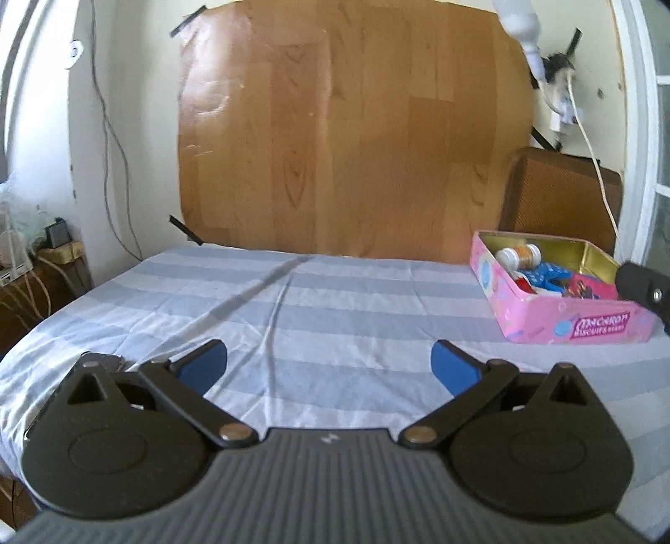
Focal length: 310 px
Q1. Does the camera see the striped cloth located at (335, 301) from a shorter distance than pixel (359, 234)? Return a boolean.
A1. true

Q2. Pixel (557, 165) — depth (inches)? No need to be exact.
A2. approx. 19 inches

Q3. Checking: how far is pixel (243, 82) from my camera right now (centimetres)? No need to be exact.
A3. approx. 50 centimetres

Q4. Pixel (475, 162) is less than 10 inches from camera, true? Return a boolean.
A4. false

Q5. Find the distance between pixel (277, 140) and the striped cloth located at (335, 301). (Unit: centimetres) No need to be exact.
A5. approx. 32 centimetres

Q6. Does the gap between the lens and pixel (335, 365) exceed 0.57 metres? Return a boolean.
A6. false

